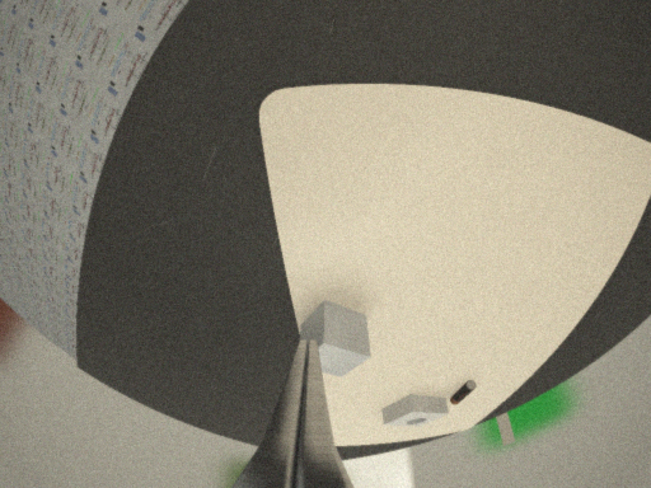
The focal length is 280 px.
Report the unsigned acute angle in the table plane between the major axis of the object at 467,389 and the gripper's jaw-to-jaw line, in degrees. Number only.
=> 86
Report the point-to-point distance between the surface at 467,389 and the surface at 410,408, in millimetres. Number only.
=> 73
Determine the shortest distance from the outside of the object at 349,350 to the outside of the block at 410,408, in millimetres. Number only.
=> 161
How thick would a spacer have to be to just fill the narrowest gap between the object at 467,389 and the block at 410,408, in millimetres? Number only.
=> 6
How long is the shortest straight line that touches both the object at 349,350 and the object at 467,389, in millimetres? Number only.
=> 194
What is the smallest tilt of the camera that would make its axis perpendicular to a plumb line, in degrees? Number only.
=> 53
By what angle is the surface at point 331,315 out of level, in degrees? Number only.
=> 90
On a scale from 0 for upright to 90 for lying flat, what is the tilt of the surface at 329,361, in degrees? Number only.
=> 90
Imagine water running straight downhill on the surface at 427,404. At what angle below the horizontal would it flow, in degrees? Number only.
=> 90
